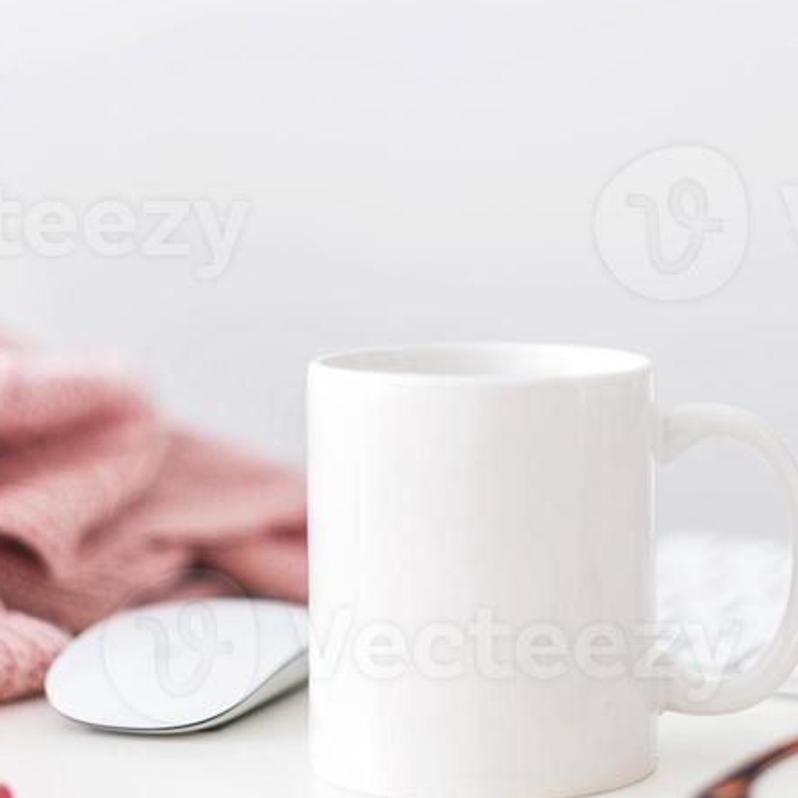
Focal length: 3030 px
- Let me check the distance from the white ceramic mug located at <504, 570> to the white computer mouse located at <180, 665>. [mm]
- ~121 mm
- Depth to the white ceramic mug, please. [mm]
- ~669 mm
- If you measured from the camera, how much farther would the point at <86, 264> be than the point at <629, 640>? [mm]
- ~433 mm
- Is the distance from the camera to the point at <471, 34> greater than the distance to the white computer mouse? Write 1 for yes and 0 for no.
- 1
